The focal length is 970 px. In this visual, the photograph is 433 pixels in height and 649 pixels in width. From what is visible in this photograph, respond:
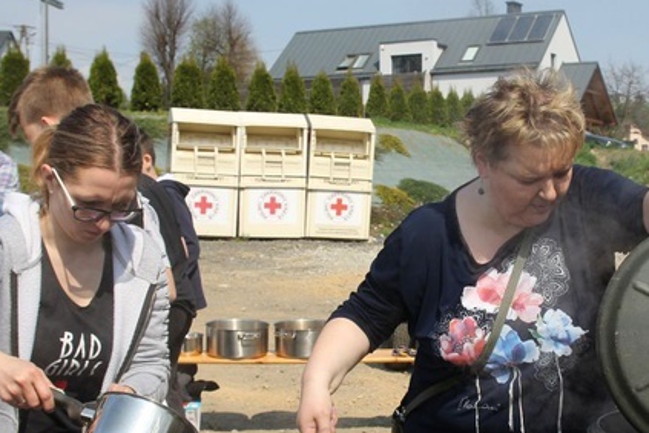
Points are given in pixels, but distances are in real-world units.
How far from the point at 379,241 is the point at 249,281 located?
5.54 m

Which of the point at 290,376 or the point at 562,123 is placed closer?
the point at 562,123

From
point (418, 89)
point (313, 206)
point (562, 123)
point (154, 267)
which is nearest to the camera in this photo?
point (562, 123)

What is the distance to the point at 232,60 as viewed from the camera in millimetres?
53038

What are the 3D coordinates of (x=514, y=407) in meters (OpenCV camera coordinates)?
(0.46, 0.47, 2.34)

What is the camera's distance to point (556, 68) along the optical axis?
2.57 metres

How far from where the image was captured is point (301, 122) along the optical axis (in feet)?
58.2

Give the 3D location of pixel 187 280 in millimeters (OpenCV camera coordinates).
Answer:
(-668, 315, 4879)

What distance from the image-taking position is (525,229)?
7.95ft

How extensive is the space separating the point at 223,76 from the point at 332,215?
10.4 metres

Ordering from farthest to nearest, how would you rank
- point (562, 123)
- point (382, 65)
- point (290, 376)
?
1. point (382, 65)
2. point (290, 376)
3. point (562, 123)

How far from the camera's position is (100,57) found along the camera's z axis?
24.6m

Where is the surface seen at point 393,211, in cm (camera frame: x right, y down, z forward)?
(143, -11, 2005)

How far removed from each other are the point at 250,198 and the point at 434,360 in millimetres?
15317

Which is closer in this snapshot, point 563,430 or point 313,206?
point 563,430

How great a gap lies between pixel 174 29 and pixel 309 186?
3646cm

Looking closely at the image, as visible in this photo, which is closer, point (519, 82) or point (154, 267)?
point (519, 82)

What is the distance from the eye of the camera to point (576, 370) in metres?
2.35

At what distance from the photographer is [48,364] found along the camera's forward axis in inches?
106

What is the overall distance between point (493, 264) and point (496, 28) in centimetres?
5251

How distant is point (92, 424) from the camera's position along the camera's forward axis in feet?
8.19

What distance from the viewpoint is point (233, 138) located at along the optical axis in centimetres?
1773

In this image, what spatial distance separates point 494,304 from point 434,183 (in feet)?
64.7
